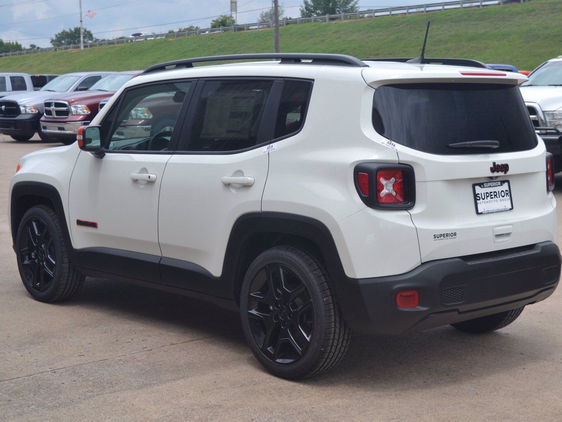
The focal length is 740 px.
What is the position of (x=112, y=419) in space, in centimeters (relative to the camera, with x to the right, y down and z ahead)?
(-84, 103, 369)

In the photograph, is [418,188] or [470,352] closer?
[418,188]

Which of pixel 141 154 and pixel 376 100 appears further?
pixel 141 154

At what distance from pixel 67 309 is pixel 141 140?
153 cm

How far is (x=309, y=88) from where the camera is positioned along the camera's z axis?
4221mm

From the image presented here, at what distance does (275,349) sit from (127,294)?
240cm

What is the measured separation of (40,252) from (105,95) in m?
14.5

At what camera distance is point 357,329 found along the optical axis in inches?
155

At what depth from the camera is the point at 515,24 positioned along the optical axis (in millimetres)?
57120

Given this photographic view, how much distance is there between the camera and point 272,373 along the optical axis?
4313 mm

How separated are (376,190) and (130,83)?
2454 millimetres

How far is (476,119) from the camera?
13.7 ft

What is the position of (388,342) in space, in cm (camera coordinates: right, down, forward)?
(72, 88, 497)

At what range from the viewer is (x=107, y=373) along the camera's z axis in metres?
4.33

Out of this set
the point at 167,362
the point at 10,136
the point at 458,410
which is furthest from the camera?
the point at 10,136

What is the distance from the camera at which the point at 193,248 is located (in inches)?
186

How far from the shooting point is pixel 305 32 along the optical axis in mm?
72726

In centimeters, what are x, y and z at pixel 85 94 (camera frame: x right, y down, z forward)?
(-522, -312, 1985)

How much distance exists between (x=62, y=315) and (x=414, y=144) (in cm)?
312

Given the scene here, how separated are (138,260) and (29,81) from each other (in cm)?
2236

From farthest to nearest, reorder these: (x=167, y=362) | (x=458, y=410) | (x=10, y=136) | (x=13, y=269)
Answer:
(x=10, y=136)
(x=13, y=269)
(x=167, y=362)
(x=458, y=410)

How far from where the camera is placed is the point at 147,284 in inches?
204

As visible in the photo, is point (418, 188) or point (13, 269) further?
point (13, 269)
